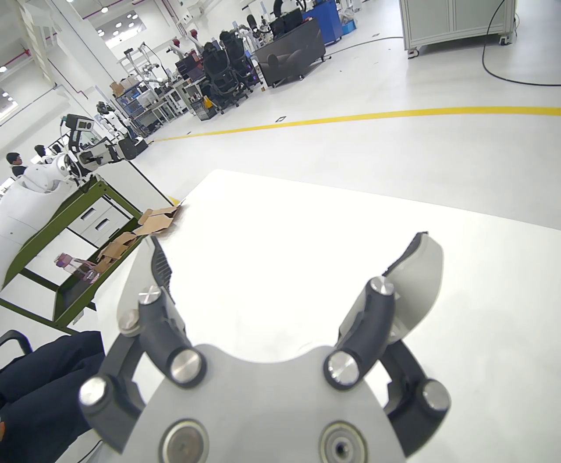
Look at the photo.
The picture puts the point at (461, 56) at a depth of 1.82 m.
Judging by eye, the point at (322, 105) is 2.42 m from the camera.
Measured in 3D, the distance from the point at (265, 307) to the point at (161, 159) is 3.97 m.
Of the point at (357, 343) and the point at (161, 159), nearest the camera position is the point at (357, 343).
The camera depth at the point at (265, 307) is 0.35 m.
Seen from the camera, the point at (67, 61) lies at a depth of 4.10 m.
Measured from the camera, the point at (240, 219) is 0.54 m away.
